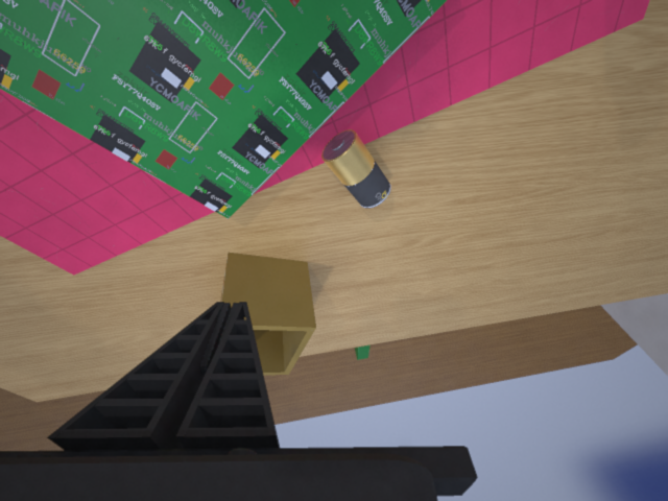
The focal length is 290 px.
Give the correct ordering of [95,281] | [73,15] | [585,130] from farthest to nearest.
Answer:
[95,281]
[585,130]
[73,15]

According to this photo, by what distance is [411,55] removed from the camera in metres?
0.205

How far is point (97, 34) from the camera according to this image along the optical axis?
15.6 cm

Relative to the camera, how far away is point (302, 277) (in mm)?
325

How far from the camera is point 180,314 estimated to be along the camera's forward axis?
14.91 inches

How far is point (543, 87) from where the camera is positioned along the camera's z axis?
9.41 inches

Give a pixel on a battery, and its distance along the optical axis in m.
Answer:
[356,169], 0.226 m

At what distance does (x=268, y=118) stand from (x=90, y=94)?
10.5 centimetres

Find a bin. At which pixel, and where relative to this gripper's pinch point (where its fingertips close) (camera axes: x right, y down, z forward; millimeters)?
(272, 306), offset (-27, 37, 189)

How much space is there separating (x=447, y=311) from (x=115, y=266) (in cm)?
47.5

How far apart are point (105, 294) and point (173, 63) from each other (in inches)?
11.05

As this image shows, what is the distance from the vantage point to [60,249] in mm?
273

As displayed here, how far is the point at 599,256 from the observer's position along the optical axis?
1.470 feet

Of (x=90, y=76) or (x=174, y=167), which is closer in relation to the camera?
(x=90, y=76)

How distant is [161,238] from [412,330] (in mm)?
427

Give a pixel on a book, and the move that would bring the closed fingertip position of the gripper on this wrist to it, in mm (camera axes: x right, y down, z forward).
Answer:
(199, 77), offset (-49, -125, 82)

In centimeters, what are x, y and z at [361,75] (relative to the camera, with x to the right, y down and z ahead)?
(1.8, -11.6, 19.2)

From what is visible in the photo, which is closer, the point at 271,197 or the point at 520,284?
the point at 271,197

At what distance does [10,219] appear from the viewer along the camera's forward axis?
0.798 ft

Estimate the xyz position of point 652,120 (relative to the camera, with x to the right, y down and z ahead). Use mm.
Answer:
(311, -127, 281)
